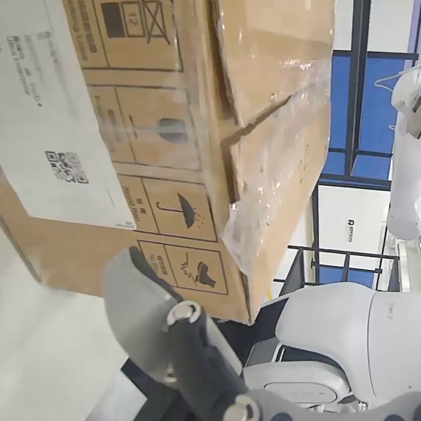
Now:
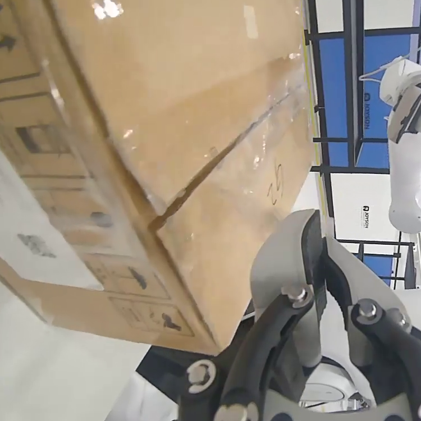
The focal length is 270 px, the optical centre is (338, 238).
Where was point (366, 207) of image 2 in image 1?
[351, 221]
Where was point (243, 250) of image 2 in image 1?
[283, 216]
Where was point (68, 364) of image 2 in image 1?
[72, 331]
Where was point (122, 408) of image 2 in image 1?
[98, 403]
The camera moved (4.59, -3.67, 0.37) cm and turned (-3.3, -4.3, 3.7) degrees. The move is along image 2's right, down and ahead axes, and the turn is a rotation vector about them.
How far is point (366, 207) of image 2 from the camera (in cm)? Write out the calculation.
Match in image 1: (351, 221)
Lens distortion: small
Without the rotation = (351, 221) rotated by (3.3, 4.3, -3.7) degrees = (370, 204)
Shift in x = 370 - 366 = 4 px, too small to triangulate
Estimated depth ~ 362.6 cm
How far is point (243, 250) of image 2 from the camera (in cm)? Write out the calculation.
Match in image 1: (283, 216)
Lens distortion: small
Without the rotation = (283, 216) rotated by (3.3, 4.3, -3.7) degrees = (302, 204)
Shift in x = 302 - 243 = 59 px
Pixels from centre = 302 - 338 = -36 px
Depth = (focal length * move right - pixels from centre * move ahead) / shift = (270 * 4.59 - (-36) * 0.37) / 59 = (1239.3 - (-13.32)) / 59 = 1252.62 / 59 = 21.2 cm
